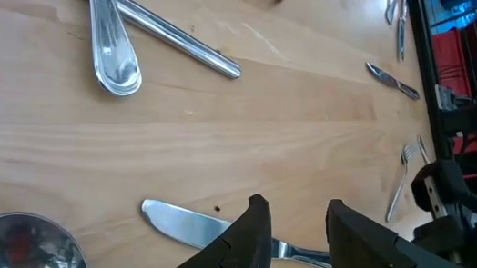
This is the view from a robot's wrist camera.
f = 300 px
Prompt: Relative to my fingertips, how far to the side is the utensil at (117, 72)?
Response: Left: 9 cm

Prompt: Relative to my fingertips, how far to the side is the knife at (190, 227)?
Response: Left: 6 cm

Prompt: What advance is still needed to bring the fingertips level with the utensil at (117, 72)?
Response: 6 cm

Prompt: In the gripper's frame of reference, is the knife at (190, 227) up or down from the jaws' axis, and how much?
Response: Down: 4 cm

